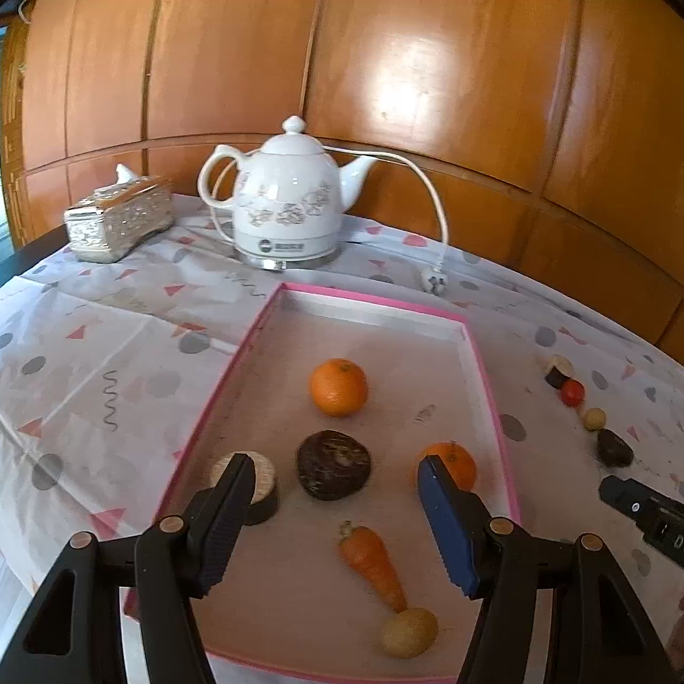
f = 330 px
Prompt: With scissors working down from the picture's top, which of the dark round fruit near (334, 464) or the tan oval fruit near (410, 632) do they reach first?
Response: The dark round fruit.

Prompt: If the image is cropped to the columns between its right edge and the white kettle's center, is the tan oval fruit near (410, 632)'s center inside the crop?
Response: Yes.

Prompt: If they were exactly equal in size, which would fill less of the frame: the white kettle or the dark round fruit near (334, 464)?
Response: The white kettle.

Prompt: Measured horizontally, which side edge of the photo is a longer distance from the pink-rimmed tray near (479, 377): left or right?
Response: Left.

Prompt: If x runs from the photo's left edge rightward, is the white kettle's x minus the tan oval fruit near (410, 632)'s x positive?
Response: No.

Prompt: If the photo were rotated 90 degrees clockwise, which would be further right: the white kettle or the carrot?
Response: The white kettle.

